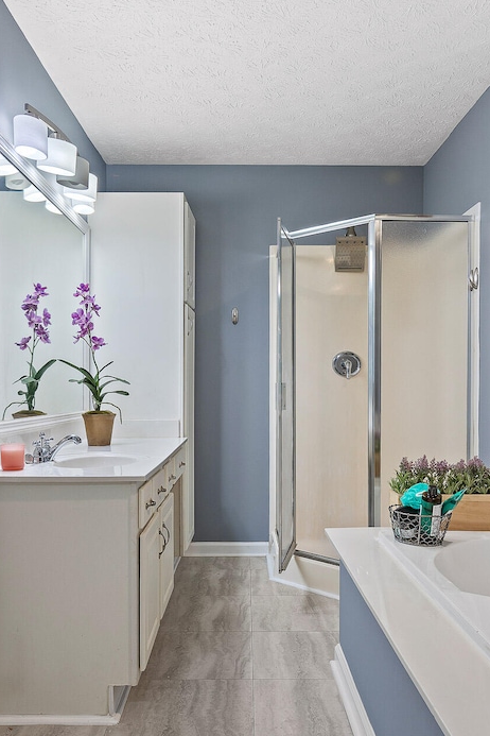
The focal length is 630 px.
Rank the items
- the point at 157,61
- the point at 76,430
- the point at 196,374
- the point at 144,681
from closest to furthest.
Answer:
the point at 144,681 < the point at 157,61 < the point at 76,430 < the point at 196,374

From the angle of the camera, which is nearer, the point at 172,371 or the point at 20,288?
the point at 20,288

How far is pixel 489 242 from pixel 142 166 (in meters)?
2.27

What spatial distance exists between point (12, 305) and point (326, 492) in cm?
213

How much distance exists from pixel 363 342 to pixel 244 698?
7.28ft

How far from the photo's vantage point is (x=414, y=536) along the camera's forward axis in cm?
194

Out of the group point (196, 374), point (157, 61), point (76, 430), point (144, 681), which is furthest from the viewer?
point (196, 374)

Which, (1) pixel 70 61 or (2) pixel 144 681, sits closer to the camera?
(2) pixel 144 681

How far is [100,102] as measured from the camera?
3.18m

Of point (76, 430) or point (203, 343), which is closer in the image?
point (76, 430)

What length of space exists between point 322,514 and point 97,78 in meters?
2.58

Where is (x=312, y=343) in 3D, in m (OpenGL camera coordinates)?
(0.40, 0.14, -3.80)

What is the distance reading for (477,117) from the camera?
10.3ft

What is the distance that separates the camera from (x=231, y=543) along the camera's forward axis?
4.07 metres

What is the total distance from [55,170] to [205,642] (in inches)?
82.6

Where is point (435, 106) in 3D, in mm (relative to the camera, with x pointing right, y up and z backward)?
(965, 1319, -3235)

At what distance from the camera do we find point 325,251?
12.4 feet

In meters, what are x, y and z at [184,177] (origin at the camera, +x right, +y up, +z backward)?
(-0.39, 1.23, -4.16)

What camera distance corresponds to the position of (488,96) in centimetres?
301

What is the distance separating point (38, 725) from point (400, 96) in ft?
10.0

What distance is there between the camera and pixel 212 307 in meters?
4.14

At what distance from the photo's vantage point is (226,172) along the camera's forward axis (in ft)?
13.6

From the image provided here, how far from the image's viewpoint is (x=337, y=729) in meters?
1.96
